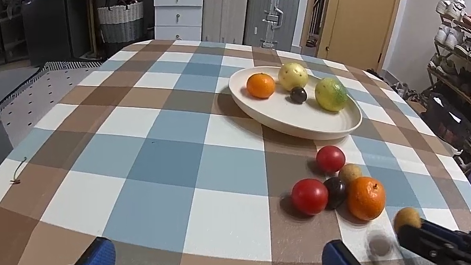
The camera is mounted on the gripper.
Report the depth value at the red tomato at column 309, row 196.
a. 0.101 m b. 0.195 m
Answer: b
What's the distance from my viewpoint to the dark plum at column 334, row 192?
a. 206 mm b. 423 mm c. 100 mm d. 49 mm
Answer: a
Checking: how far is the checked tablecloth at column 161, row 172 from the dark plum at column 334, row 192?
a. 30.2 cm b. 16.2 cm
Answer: b
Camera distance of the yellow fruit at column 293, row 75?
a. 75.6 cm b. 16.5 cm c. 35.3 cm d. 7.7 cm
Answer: c
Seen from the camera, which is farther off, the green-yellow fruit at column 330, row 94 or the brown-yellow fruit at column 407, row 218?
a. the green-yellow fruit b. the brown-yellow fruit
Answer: a
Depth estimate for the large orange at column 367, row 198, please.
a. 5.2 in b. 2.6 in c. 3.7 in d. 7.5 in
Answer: d
